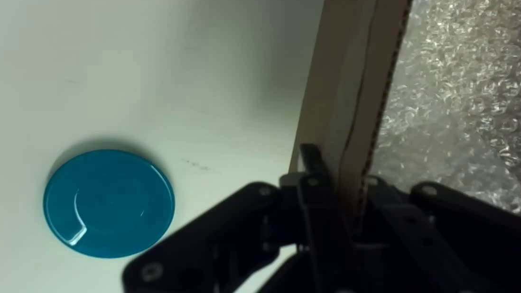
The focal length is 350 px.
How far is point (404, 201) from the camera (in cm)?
11.6
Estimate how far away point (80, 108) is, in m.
0.262
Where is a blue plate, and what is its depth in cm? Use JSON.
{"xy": [107, 195], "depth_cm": 27.9}
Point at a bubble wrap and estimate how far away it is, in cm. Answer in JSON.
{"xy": [468, 125], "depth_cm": 21.7}
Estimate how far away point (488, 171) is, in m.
0.218
